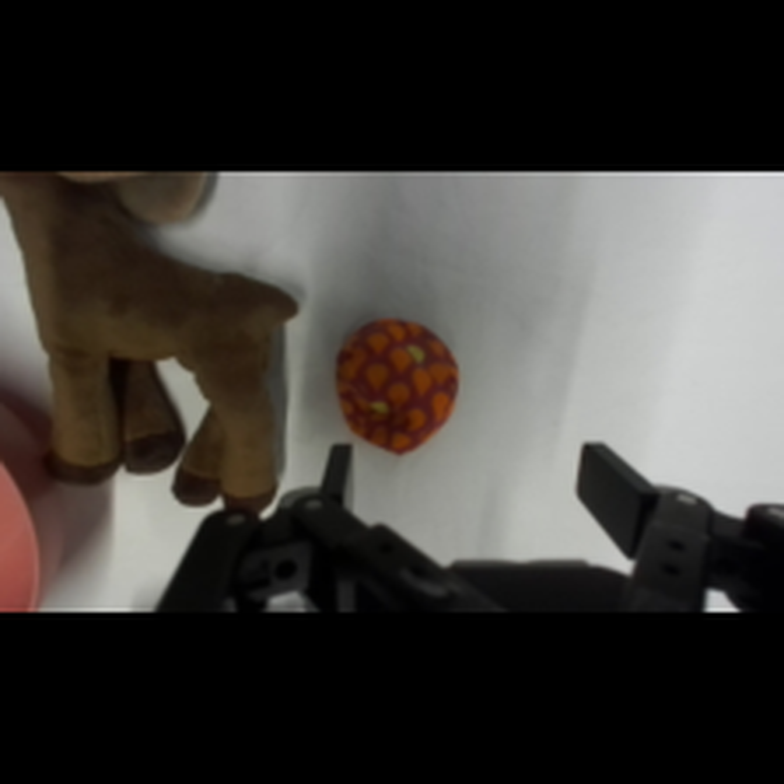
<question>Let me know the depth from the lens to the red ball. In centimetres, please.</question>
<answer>19.5 centimeters.</answer>
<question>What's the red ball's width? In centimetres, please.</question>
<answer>5.8 centimeters.</answer>
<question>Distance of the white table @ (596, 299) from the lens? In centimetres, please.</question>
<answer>25.2 centimeters.</answer>
